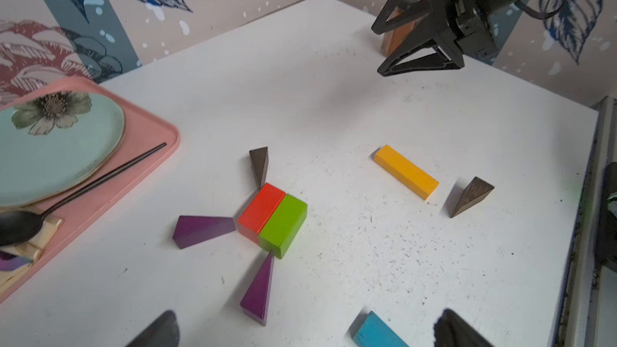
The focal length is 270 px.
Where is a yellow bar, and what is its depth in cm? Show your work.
Position in the image: (388, 158)
Edges: (379, 150), (432, 192)
Apparent size = √((432 - 379)² + (192 - 150)²) = 68 px
Real size ≈ 9.0 cm
Depth = focal length × real size / apparent size = 270 × 9.0 / 68 = 35.7 cm
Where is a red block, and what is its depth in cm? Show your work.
Position in the image: (262, 207)
Edges: (245, 236), (273, 186)
Apparent size = √((273 - 245)² + (236 - 186)²) = 57 px
Real size ≈ 6.3 cm
Depth = focal length × real size / apparent size = 270 × 6.3 / 57 = 29.8 cm
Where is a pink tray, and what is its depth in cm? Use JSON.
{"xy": [146, 130], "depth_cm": 40.3}
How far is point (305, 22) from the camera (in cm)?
66.7
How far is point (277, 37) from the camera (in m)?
0.614
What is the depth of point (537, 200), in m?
0.377
